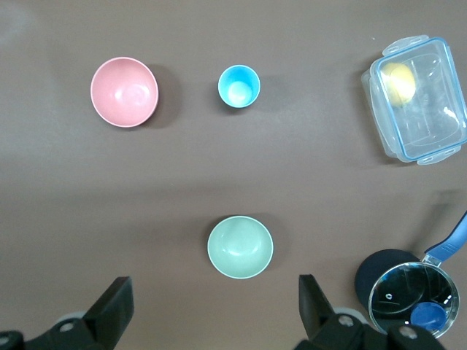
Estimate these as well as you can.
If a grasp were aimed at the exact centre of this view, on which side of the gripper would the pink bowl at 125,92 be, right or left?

left

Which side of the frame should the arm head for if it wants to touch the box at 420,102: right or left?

right

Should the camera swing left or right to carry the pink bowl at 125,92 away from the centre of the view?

right

